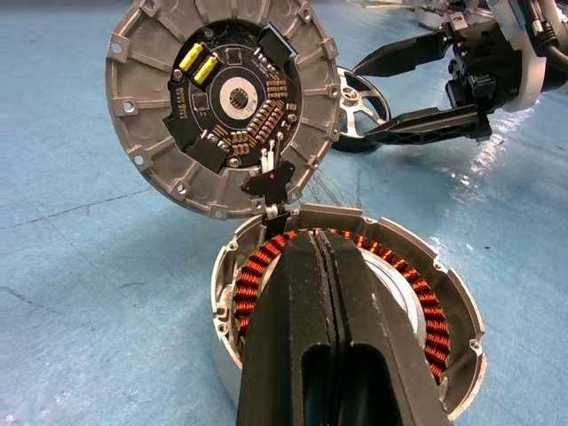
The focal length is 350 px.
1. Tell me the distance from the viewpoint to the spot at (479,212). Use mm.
Measured from the camera, the spot at (479,212) is 241 mm away.
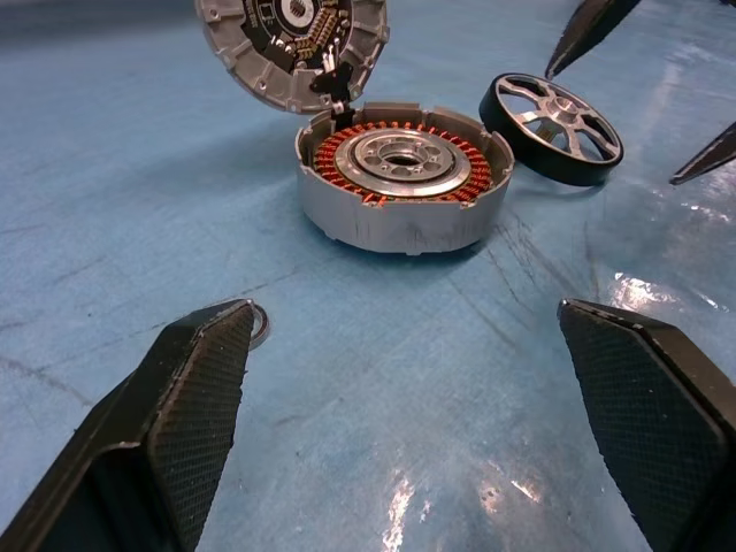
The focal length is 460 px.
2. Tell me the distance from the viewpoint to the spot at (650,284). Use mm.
Measured from the camera, the spot at (650,284) is 191 mm away.
